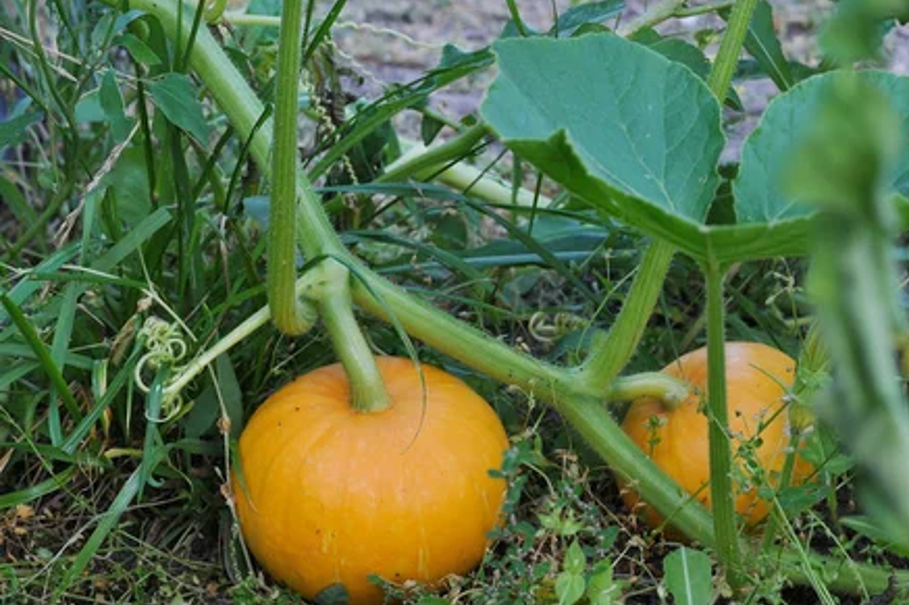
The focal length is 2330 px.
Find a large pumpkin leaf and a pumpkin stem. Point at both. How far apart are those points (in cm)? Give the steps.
Large pumpkin leaf: pixel (681, 142), depth ~ 141.1 cm
Pumpkin stem: pixel (350, 342), depth ~ 154.9 cm
Difference in the image plane ~ 24.9 cm
Depth difference = 154.9 - 141.1 = 13.8 cm
Total distance = sqrt(difference in the image plane**2 + depth difference**2) = sqrt(24.9**2 + 13.8**2) = 28.5 cm
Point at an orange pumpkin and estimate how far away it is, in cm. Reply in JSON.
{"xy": [369, 483], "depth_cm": 152.6}
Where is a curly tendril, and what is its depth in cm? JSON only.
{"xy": [161, 356], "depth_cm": 154.5}
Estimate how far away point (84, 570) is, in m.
1.602
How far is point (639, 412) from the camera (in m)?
1.620
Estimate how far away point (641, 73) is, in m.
1.436
